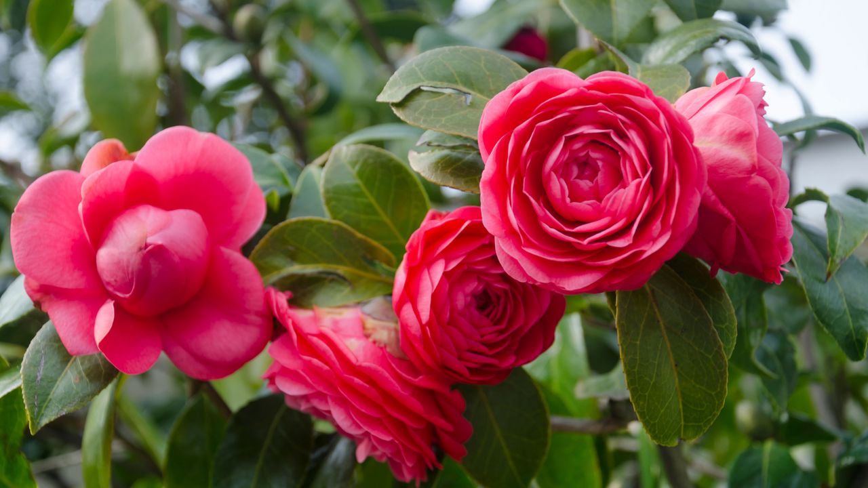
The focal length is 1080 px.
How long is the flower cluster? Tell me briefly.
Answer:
Approximately 9.6 in.
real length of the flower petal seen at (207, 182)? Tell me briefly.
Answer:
1.9 in end to end.
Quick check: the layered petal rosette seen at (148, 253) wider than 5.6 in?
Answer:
no
